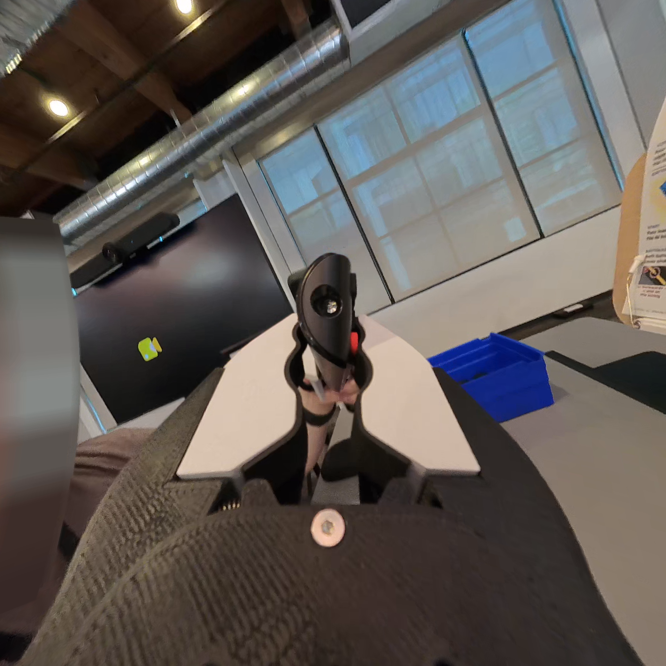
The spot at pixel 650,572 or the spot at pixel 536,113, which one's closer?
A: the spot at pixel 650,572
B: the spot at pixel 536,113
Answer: A: the spot at pixel 650,572
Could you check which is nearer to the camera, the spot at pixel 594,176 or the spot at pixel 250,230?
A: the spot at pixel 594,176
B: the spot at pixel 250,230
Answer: B: the spot at pixel 250,230
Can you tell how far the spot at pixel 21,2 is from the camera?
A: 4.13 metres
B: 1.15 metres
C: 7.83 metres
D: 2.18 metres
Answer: B: 1.15 metres
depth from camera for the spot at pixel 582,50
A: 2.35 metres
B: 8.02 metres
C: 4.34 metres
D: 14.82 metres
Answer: A: 2.35 metres
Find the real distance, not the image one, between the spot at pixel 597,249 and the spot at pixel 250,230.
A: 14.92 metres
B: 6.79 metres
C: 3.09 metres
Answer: C: 3.09 metres
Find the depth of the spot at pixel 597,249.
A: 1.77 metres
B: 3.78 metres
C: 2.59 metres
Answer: C: 2.59 metres
